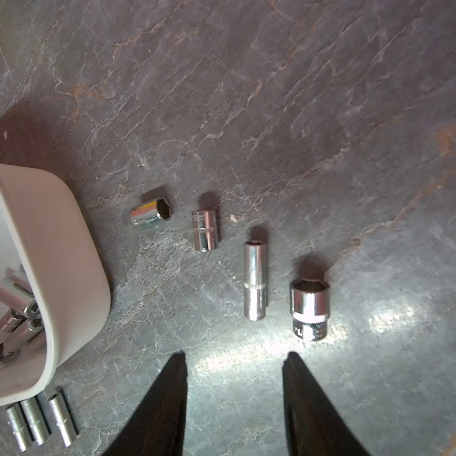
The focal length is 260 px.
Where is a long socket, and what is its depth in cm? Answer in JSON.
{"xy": [254, 247], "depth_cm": 16.3}
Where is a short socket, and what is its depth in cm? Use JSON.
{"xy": [310, 290], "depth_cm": 15.1}
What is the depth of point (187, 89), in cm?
17.8
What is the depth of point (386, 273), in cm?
15.3
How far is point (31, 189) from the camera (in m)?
0.182
